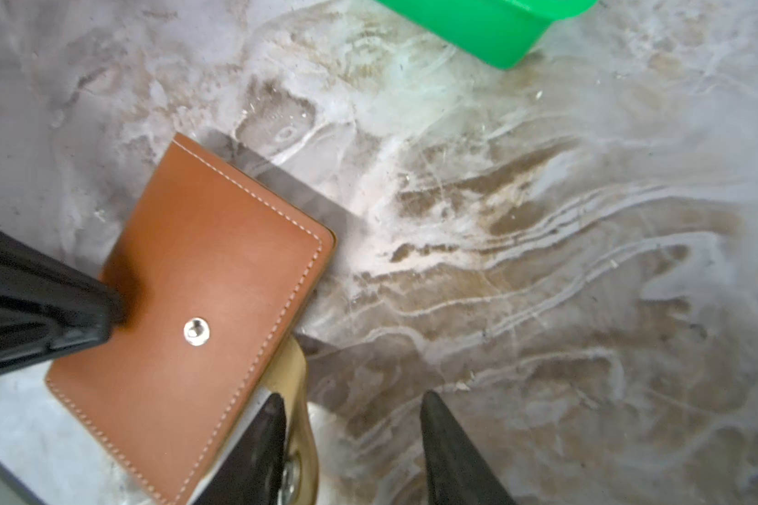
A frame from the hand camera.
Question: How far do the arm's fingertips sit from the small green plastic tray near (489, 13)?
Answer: 11.9 centimeters.

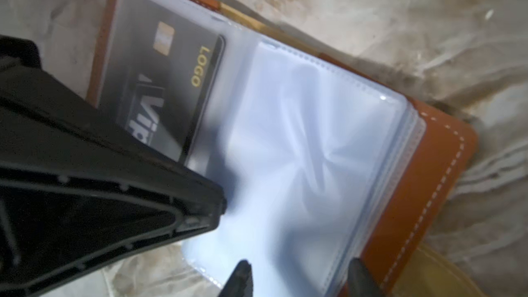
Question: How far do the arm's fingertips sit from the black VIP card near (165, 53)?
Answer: 9.8 centimeters.

